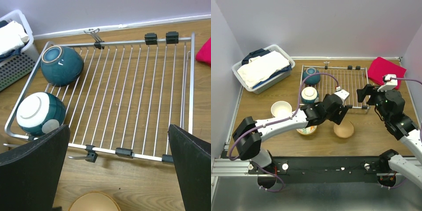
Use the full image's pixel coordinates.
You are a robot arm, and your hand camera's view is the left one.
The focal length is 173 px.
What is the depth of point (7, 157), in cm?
8.3
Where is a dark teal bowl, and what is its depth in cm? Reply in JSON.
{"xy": [62, 66], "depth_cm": 44.8}
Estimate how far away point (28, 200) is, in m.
0.087
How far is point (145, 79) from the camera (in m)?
0.482
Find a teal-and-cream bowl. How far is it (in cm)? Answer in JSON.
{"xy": [40, 113], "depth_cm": 38.7}
